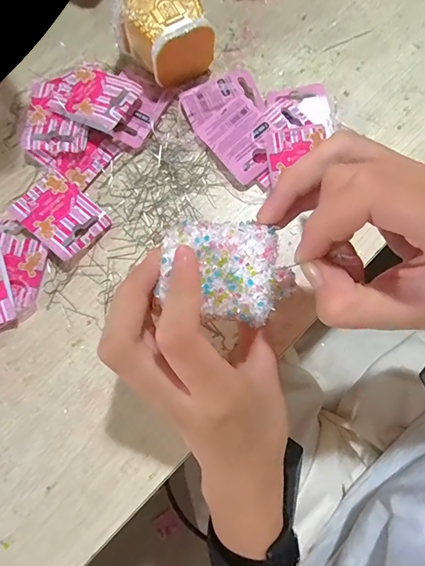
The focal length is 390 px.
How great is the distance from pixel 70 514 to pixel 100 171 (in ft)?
0.764

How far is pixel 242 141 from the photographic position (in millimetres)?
283

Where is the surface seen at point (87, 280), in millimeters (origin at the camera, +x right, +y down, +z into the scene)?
(-88, -2, 272)

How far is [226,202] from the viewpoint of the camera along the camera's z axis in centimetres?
28.6

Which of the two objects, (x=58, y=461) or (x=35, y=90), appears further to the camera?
(x=35, y=90)

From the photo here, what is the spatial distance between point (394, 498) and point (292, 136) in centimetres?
27.5

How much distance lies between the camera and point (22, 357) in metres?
0.261

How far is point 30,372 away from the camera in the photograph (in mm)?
258

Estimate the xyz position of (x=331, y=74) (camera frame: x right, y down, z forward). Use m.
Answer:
(0.095, -0.167, 0.309)

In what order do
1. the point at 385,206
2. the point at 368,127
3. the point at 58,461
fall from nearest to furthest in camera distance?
1. the point at 385,206
2. the point at 58,461
3. the point at 368,127

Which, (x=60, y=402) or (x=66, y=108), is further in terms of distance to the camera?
(x=66, y=108)

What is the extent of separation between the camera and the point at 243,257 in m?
0.180

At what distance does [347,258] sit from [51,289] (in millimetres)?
200

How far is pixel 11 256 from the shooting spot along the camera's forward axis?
27.0 centimetres

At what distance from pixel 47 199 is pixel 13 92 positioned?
0.105m

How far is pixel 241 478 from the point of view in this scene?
8.20 inches

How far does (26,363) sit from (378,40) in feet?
1.208

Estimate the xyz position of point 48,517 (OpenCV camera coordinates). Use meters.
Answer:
(-0.101, 0.145, 0.239)

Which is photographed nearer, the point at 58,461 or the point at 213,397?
the point at 213,397

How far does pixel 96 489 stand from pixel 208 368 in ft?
0.450

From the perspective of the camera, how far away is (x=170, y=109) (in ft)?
0.996

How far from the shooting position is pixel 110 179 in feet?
0.949

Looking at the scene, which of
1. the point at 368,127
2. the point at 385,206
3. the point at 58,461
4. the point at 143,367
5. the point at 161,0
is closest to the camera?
the point at 385,206
